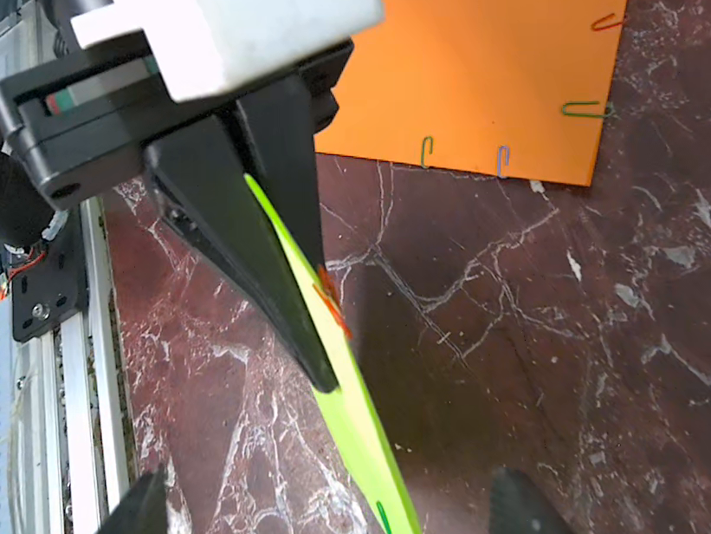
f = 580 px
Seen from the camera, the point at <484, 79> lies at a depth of 375 mm.
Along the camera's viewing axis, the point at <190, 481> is 383 mm out.
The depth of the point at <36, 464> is 432 mm.
